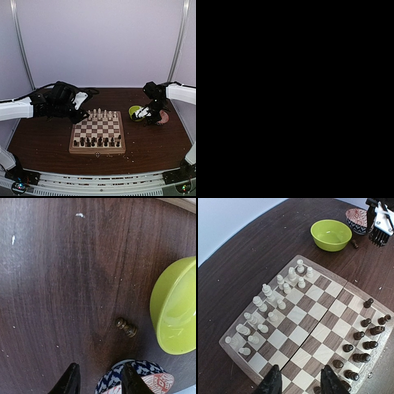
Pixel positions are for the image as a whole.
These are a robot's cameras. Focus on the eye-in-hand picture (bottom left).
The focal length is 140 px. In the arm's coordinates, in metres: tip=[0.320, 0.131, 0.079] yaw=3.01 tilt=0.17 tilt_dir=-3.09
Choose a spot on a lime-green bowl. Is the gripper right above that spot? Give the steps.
Lime-green bowl: pixel (189, 303)
Spot straight below the gripper: (89, 319)
Error right in the image ≈ 0.125 m
Error up in the image ≈ 0.014 m
Image right, in the arm's axes = (cos(yaw), sin(yaw)) = (cos(3.01), sin(3.01)) = (-0.991, 0.131)
Image up, in the arm's axes = (-sin(yaw), cos(yaw)) = (-0.131, -0.991)
Move = error right × image right + error up × image up = 0.125 × (-0.991, 0.131) + 0.014 × (-0.131, -0.991) = (-0.126, 0.003) m
Target = tip + move = (0.320, 0.131) + (-0.126, 0.003) = (0.194, 0.134) m
Length of the move = √((-0.126)² + 0.003²) = 0.126 m
Lined up (within 0.02 m)? 0.126 ≥ 0.02, so no
